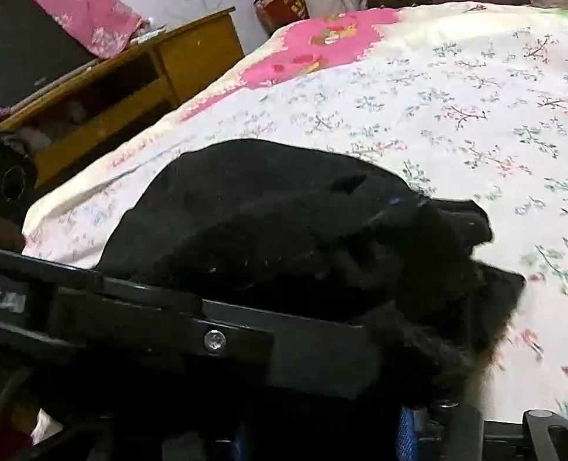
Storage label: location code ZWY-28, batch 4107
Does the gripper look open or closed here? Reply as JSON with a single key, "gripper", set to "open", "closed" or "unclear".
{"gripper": "unclear"}

Tell me the distance from the viewpoint to the spot seen at (9, 45).
approx. 110.6 cm

Along the viewing direction, how far away is the wooden cabinet seen at (126, 86)?
approx. 122.6 cm

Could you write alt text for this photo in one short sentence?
Dark fabric lies on a white floral sheet behind a black gripper, with brown furniture in the background.

Between the spot seen at (9, 45) and the spot at (147, 107), how far is it?
approx. 55.7 cm

When you look at this picture and think about how far things are from the camera, which would you say is nearer, the spot at (195, 29) or the spot at (525, 87)?
the spot at (525, 87)

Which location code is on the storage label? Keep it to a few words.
ZWY-28

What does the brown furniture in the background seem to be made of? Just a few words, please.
Wood, by the look of it

